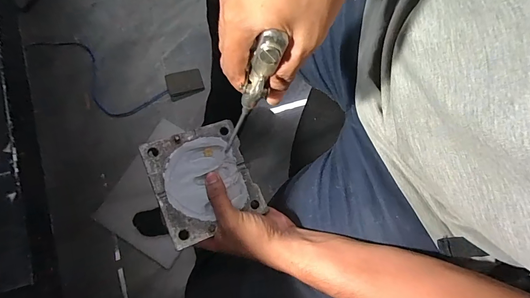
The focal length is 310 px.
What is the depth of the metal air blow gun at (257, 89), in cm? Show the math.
Edges: (279, 29), (224, 152)
Real size ≈ 10.5 cm
Apparent size = √((279 - 224)² + (152 - 29)²) = 135 px
Depth = focal length · real size / apparent size = 310 · 10.5 / 135 = 24.1 cm
